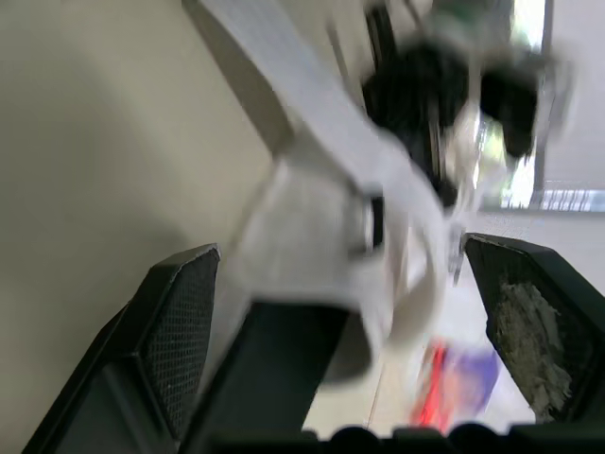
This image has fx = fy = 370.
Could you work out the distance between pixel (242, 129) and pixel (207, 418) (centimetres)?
Roughly 11.6cm.
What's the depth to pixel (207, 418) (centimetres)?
Roughly 11.7cm.
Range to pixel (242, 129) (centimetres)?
Roughly 16.6cm.
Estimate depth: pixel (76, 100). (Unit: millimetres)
Roughly 106mm.
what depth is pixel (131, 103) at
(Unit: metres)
Roughly 0.120m.
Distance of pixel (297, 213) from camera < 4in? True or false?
False.
